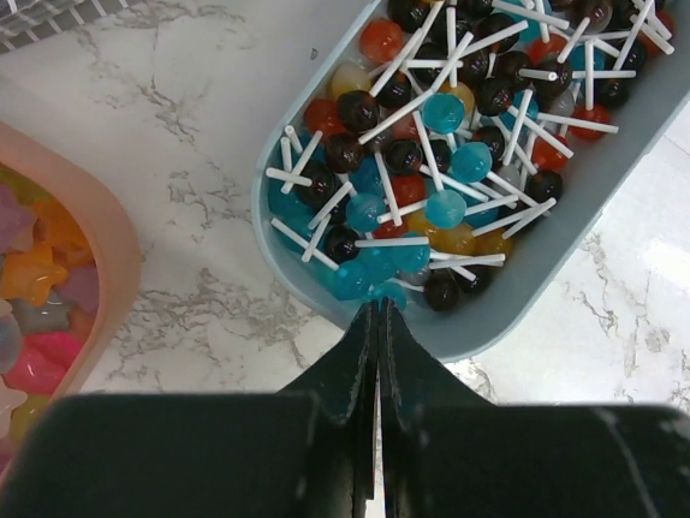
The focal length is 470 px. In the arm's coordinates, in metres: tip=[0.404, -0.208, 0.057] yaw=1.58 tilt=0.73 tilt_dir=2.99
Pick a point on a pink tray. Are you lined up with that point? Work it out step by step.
Pink tray: at (113, 262)
Where the gripper would land, going straight down: (370, 292)
Gap right in the image ≈ -0.080 m
Gap up in the image ≈ 0.017 m
Image right, in the arm's axes = (cos(yaw), sin(yaw)) = (cos(1.58), sin(1.58)) = (-0.009, 1.000)
Image up, in the arm's axes = (-sin(yaw), cos(yaw)) = (-1.000, -0.009)
Move = gap right × image right + gap up × image up = -0.080 × (-0.009, 1.000) + 0.017 × (-1.000, -0.009) = (-0.016, -0.080) m
Goal = tip + move = (0.404, -0.208) + (-0.016, -0.080) = (0.388, -0.288) m
Length of the move = √((-0.016)² + (-0.080)²) = 0.082 m
Lined up (within 0.02 m)? 0.082 ≥ 0.02, so no
